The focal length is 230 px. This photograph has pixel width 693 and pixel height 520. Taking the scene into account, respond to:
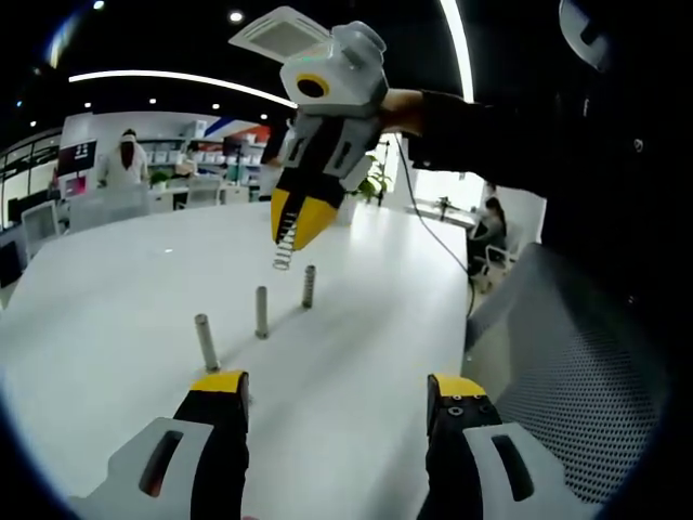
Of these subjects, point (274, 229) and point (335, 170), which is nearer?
point (335, 170)

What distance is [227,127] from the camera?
3.711 meters

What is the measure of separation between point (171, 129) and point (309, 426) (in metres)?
5.216

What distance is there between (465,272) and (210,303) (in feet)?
1.953

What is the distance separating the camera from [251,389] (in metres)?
0.165

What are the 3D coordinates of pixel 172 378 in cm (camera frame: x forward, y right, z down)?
(14.6, -15.3, 9.8)

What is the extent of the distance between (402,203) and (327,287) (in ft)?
13.836

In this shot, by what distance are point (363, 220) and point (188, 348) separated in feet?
3.328

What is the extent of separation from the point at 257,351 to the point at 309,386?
67 millimetres

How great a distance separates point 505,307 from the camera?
0.263 meters

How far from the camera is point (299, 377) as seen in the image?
190mm

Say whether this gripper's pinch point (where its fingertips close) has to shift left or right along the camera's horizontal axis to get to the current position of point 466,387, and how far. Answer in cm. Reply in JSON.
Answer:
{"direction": "right", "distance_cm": 5.2}

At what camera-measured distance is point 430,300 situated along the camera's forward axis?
0.380 metres

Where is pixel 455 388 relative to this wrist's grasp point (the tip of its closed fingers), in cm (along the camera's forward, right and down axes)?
(-3.1, 4.7, -0.5)

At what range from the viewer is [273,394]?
6.50 inches

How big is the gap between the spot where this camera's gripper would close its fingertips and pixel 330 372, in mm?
97

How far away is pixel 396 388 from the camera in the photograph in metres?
0.191

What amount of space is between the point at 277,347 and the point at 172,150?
16.459 feet

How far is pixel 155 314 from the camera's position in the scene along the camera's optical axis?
0.216m

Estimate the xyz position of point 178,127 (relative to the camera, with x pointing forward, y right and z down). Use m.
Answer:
(3.002, -3.294, -2.834)

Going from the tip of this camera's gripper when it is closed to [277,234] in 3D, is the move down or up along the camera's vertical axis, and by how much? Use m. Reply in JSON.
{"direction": "up", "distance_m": 0.089}

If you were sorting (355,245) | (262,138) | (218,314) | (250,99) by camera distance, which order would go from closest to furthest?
(218,314) → (355,245) → (250,99) → (262,138)

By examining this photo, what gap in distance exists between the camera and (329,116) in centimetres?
17.6

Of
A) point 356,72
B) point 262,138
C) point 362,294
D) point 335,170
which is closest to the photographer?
point 356,72

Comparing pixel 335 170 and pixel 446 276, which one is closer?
pixel 335 170

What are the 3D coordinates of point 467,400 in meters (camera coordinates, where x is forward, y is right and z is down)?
(0.073, 0.051, 0.054)

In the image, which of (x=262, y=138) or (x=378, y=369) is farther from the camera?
(x=262, y=138)
